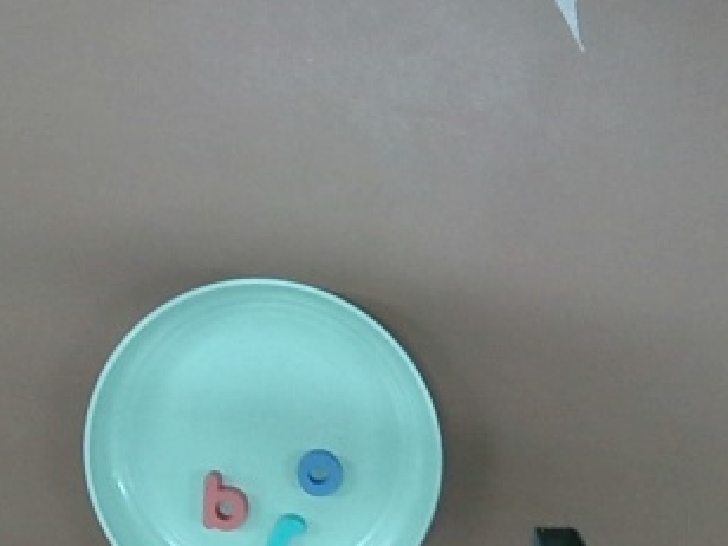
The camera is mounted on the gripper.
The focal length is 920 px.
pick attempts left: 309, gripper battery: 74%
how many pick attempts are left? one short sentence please there are 309 pick attempts left.
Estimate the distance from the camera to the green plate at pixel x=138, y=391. 52.8 centimetres
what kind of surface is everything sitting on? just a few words a plain brownish-grey surface
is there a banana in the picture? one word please no
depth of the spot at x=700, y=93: 50.4 centimetres
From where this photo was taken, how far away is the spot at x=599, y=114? 50.8 centimetres
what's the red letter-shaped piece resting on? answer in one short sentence the red letter-shaped piece is on the plate.
